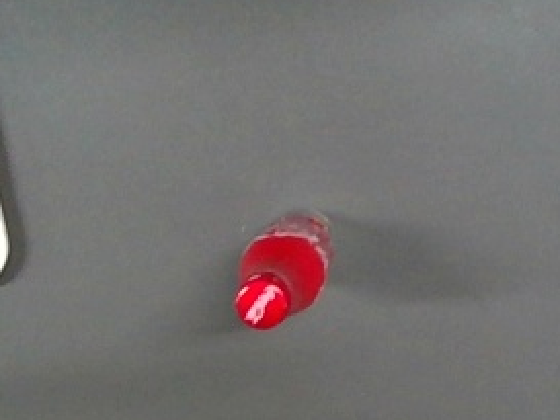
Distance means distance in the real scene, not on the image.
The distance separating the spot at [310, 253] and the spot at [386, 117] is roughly 147 mm.
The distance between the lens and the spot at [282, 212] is 584 mm.
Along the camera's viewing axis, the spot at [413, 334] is 583 mm out.
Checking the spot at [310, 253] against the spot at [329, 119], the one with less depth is the spot at [310, 253].
